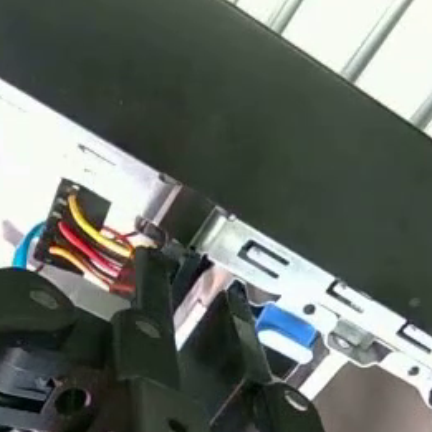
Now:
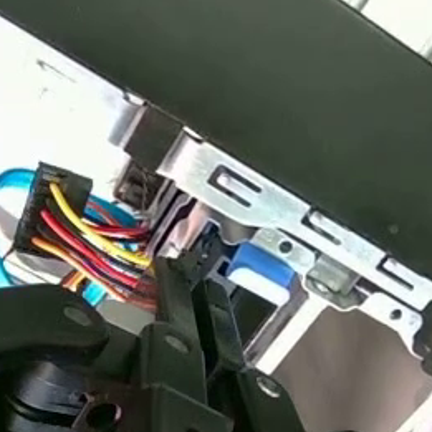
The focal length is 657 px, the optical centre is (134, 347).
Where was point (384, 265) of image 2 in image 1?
[404, 331]
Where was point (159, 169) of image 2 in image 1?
[192, 242]
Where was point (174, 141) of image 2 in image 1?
[206, 218]
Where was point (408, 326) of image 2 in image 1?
[425, 381]
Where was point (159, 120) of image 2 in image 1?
[192, 199]
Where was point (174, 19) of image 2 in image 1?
[210, 110]
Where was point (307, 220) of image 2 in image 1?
[331, 290]
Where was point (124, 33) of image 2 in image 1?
[162, 123]
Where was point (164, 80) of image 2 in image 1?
[199, 165]
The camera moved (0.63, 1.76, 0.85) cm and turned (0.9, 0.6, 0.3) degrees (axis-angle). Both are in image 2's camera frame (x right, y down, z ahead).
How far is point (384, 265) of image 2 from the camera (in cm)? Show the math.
Match in image 1: (404, 331)
Lens distortion: small
Corrected for the turn = (404, 331) rotated by (-0.9, -0.6, -0.3) degrees = (396, 340)
Shift in y = 340 - 265 = 75 px
Pixels from centre = 340 - 347 = -7 px
Depth = (focal length * move down - pixels from centre * move ahead) / shift = (657 * 1.76 - (-7) * 0.85) / 75 = (1156.32 - (-5.95)) / 75 = 1162.27 / 75 = 15.5 cm
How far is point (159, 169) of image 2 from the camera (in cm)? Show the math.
Match in image 1: (192, 242)
Lens distortion: small
Corrected for the turn = (192, 242) rotated by (-0.9, -0.6, -0.3) degrees = (184, 252)
Shift in y = 252 - 169 = 83 px
Pixels from centre = 252 - 347 = -95 px
Depth = (focal length * move down - pixels from centre * move ahead) / shift = (657 * 1.76 - (-95) * 0.85) / 83 = (1156.32 - (-80.75)) / 83 = 1237.07 / 83 = 14.9 cm
